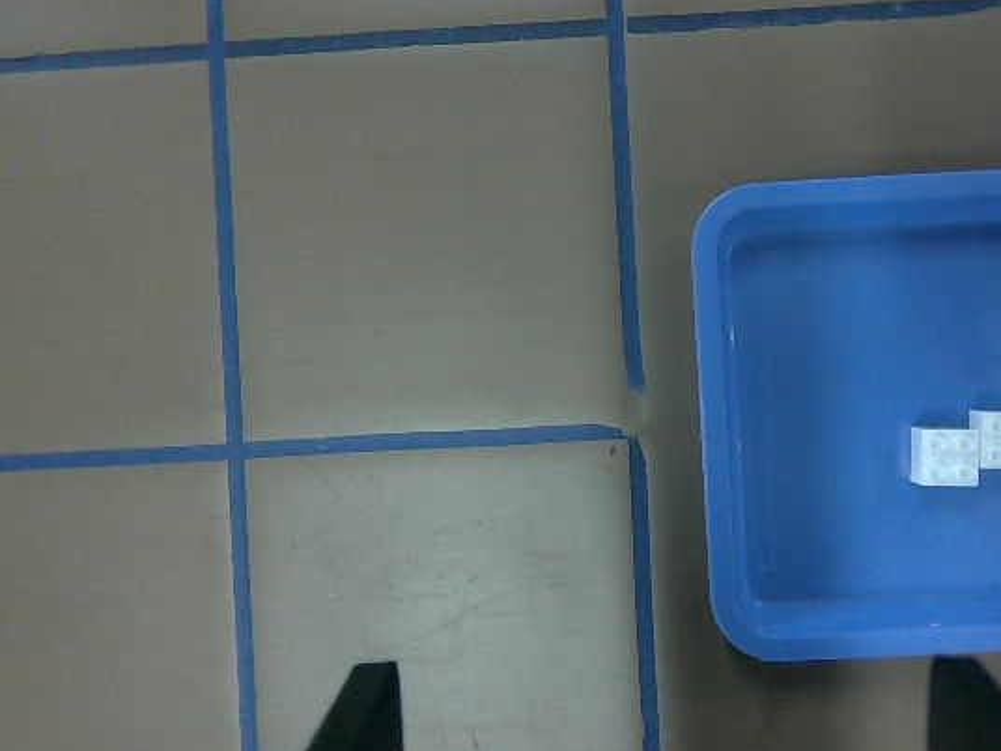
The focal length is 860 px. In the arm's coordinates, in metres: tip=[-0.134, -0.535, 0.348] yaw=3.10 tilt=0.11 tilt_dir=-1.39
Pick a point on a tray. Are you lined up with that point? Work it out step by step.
Tray: at (719, 467)
Going straight down, the gripper lands at: (639, 458)
Gap right in the picture: about 0.044 m
Gap up in the picture: about -0.002 m
Picture right, in the arm's axes = (cos(yaw), sin(yaw)) = (cos(3.10), sin(3.10)) = (-0.999, 0.042)
Picture up, in the arm's axes = (-sin(yaw), cos(yaw)) = (-0.042, -0.999)
Move = gap right * picture right + gap up * picture up = 0.044 * (-0.999, 0.042) + (-0.002) * (-0.042, -0.999) = (-0.044, 0.004) m
Goal = tip + move = (-0.134, -0.535) + (-0.044, 0.004) = (-0.178, -0.531) m
Distance to move = sqrt((-0.044)^2 + 0.004^2) = 0.044 m
Lined up (within 0.02 m)? 0.044 >= 0.02, so no
